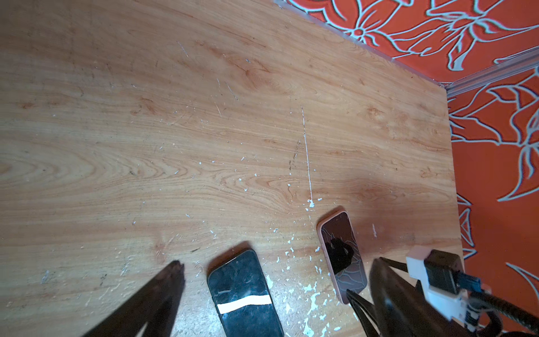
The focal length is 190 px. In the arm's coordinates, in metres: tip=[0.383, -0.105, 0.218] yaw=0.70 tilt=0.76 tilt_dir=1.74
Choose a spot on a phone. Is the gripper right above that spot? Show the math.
Phone: at (236, 281)
Spot straight below the gripper: (211, 222)
Gap right in the image ≈ 0.036 m
Gap up in the image ≈ -0.076 m
Image right, in the arm's axes = (cos(yaw), sin(yaw)) = (cos(0.70), sin(0.70)) = (0.765, 0.644)
Image up, in the arm's axes = (-sin(yaw), cos(yaw)) = (-0.644, 0.765)
Move = gap right × image right + gap up × image up = 0.036 × (0.765, 0.644) + (-0.076) × (-0.644, 0.765) = (0.076, -0.035) m
Target = tip + move = (0.383, -0.105) + (0.076, -0.035) = (0.459, -0.140) m
Length of the move = √(0.076² + (-0.035)²) = 0.084 m
Lined up (within 0.02 m)? 0.084 ≥ 0.02, so no
